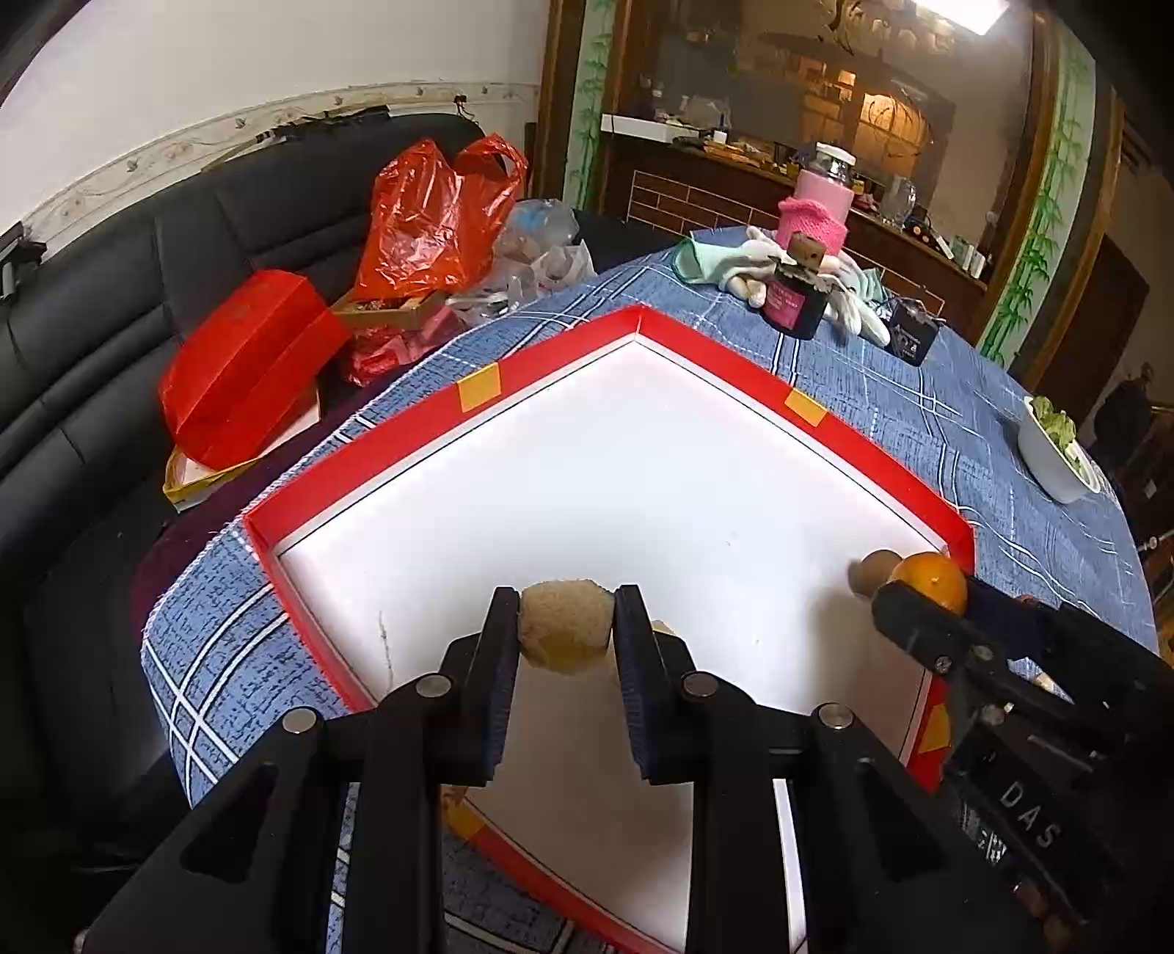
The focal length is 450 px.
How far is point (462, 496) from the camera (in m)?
0.19
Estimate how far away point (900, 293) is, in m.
0.88
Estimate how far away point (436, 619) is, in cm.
14.9
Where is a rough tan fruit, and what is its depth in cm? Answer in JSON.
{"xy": [564, 624], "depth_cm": 11.1}
